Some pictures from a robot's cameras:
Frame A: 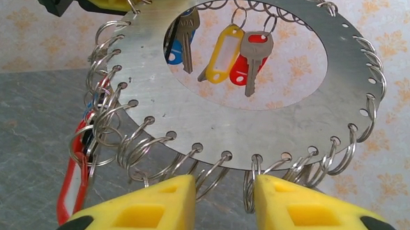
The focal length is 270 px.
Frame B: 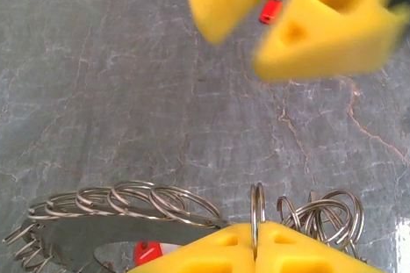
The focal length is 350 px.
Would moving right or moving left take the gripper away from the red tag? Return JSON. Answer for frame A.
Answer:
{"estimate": "right"}
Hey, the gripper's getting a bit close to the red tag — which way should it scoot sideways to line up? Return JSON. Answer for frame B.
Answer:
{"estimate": "right"}
